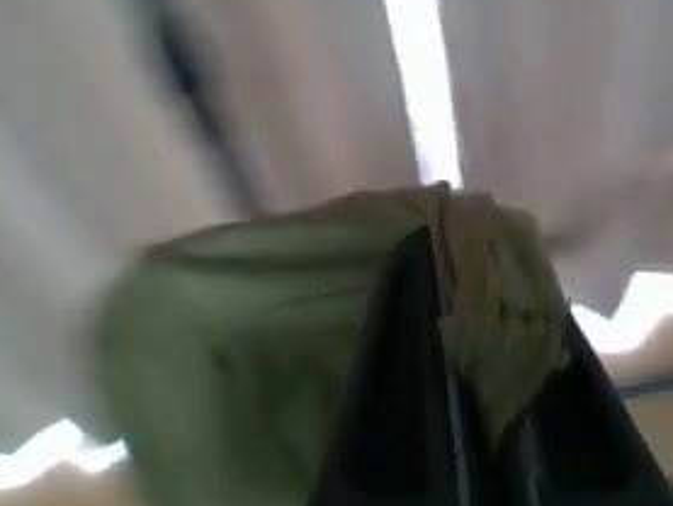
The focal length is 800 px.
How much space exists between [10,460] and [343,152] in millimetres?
844

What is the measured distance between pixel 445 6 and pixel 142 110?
0.31m

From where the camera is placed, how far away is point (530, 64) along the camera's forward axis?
2.540 feet

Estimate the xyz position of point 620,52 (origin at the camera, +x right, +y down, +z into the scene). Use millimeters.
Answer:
(269, -191, 742)

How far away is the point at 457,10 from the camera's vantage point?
2.245 feet

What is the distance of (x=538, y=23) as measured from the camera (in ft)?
2.42

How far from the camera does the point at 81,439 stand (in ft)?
4.27

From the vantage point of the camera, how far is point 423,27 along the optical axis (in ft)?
2.26

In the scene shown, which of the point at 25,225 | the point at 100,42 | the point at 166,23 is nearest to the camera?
the point at 166,23

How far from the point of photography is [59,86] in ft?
2.41

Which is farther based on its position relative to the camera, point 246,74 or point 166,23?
point 246,74

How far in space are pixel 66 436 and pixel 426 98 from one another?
0.85m

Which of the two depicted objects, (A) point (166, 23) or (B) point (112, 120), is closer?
(A) point (166, 23)

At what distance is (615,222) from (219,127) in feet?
1.97

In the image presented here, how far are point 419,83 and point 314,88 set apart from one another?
0.353 ft

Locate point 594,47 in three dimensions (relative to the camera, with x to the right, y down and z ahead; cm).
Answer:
(24.5, -19.6, 74.7)

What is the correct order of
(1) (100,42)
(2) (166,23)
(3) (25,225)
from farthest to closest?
(3) (25,225) > (1) (100,42) > (2) (166,23)

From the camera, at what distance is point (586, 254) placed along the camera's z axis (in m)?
1.03

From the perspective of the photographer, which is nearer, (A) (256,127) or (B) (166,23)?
(B) (166,23)

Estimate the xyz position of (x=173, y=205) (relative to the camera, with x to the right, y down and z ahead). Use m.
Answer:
(-0.178, -0.053, 0.898)

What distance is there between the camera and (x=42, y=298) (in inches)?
39.69

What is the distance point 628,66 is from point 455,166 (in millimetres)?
199

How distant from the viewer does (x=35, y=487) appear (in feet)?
4.25
